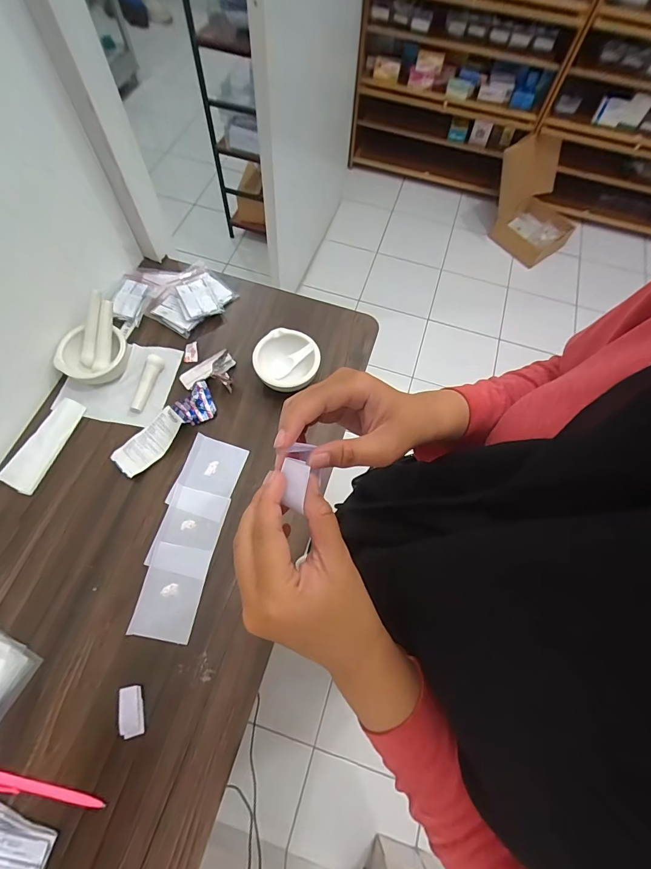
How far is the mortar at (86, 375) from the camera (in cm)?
58.8
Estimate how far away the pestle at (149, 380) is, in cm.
58.8
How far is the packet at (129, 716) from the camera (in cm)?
43.1
